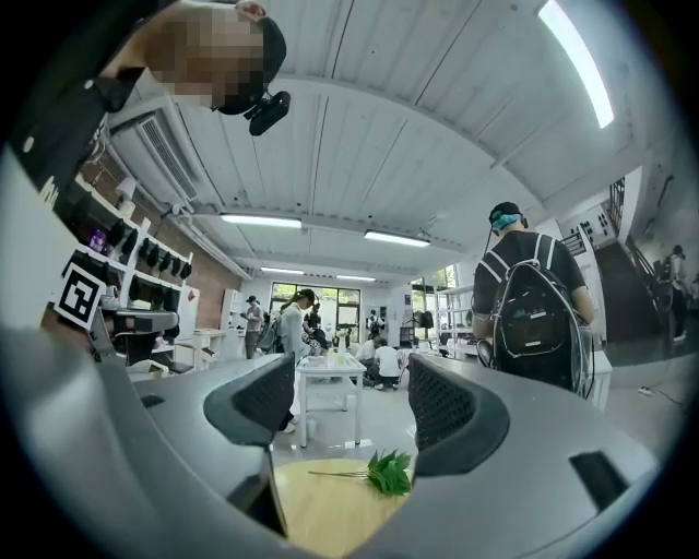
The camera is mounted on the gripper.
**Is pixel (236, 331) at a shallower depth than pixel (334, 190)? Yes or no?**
No

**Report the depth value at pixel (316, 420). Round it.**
Somewhere near 1.5 m.

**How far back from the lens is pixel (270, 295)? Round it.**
Pixel (270, 295) sits about 5.0 m away.

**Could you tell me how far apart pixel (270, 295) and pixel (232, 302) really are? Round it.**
Approximately 1.2 m.

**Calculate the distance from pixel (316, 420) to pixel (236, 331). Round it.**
Straight line: 3.6 m.

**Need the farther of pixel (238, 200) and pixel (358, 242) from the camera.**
Pixel (358, 242) is more distant.

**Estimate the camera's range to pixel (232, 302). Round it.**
It's about 4.1 m away.

